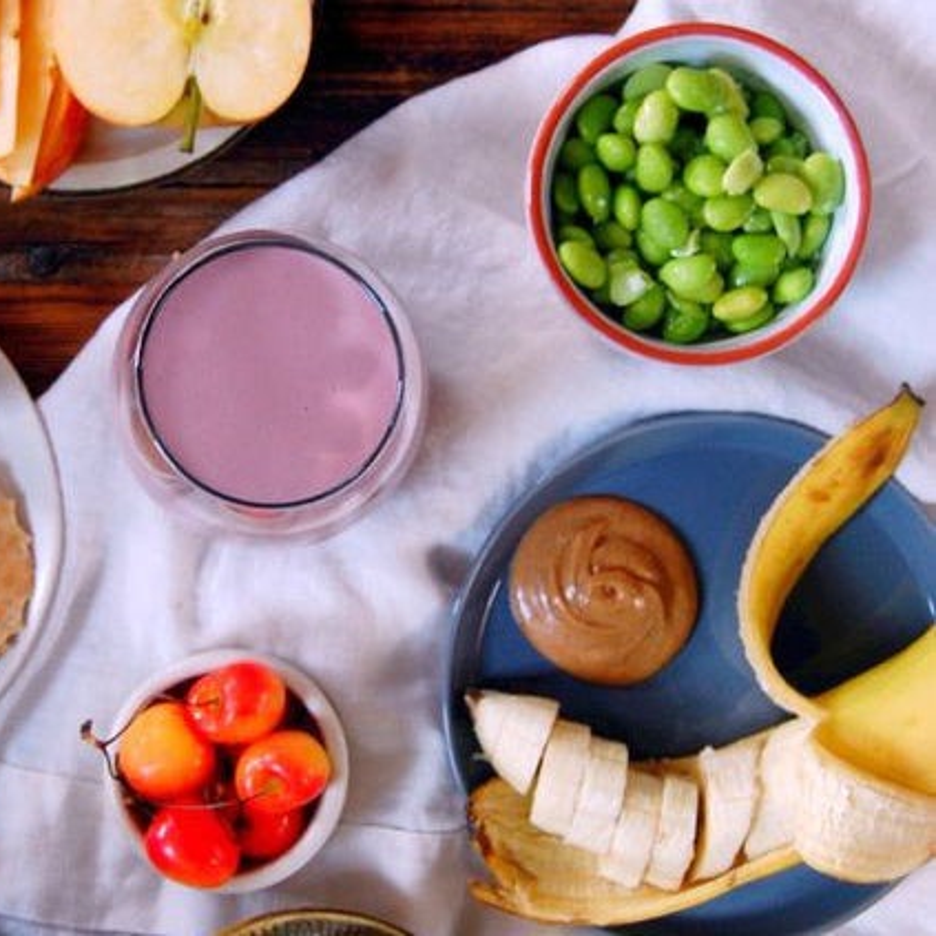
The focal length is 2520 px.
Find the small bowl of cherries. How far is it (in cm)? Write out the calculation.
Pixel: (226, 771)
Endpoints: (82, 731), (344, 802)
Span in pixels = √((344 - 82)² + (802 - 731)²) = 271 px
Actual span ≈ 7.5 cm
Depth = focal length · actual span / span in pixels = 2520 · 7.5 / 271 = 69.7 cm
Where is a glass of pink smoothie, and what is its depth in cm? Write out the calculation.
Pixel: (268, 383)
Endpoints: (136, 306), (408, 463)
Span in pixels = √((408 - 136)² + (463 - 306)²) = 314 px
Actual span ≈ 8.6 cm
Depth = focal length · actual span / span in pixels = 2520 · 8.6 / 314 = 69.0 cm
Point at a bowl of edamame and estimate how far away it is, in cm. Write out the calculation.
Pixel: (700, 195)
Endpoints: (598, 58), (806, 328)
Span in pixels = √((806 - 598)² + (328 - 58)²) = 341 px
Actual span ≈ 9.2 cm
Depth = focal length · actual span / span in pixels = 2520 · 9.2 / 341 = 68.0 cm
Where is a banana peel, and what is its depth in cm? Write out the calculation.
Pixel: (837, 722)
Endpoints: (611, 921), (921, 403)
Span in pixels = √((921 - 611)² + (921 - 403)²) = 604 px
Actual span ≈ 16.4 cm
Depth = focal length · actual span / span in pixels = 2520 · 16.4 / 604 = 68.4 cm
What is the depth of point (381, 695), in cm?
72.3
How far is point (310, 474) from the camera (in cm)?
68.5
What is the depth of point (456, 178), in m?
0.727
